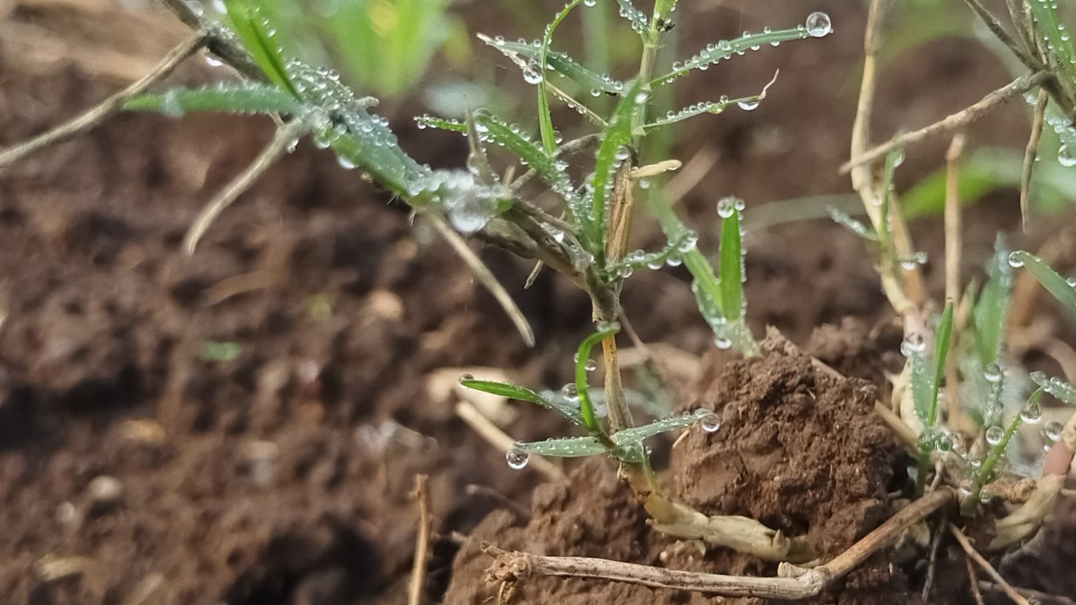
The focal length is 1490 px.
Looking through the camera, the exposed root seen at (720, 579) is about 0.217 m away.
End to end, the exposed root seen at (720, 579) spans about 0.069 m.
